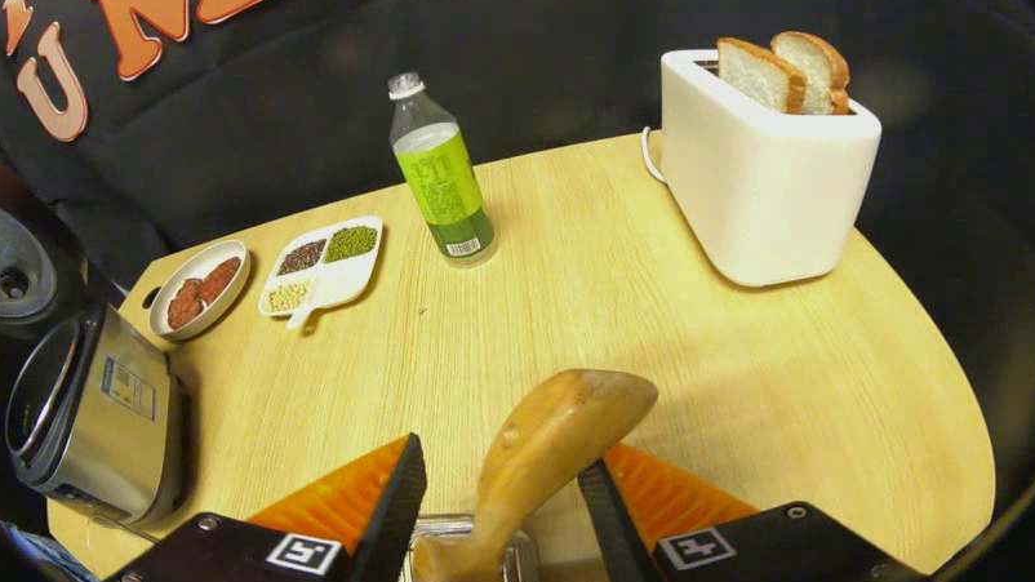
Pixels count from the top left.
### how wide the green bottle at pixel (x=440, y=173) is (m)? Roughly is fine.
0.06 metres, roughly.

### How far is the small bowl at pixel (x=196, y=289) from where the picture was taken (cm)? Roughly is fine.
Estimated at 48 centimetres.

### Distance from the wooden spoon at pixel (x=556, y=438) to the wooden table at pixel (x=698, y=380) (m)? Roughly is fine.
0.18 metres or so.

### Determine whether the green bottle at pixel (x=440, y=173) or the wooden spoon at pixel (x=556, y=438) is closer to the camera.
The wooden spoon, I think.

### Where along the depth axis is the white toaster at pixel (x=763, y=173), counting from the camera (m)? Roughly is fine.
The depth is 0.21 metres.

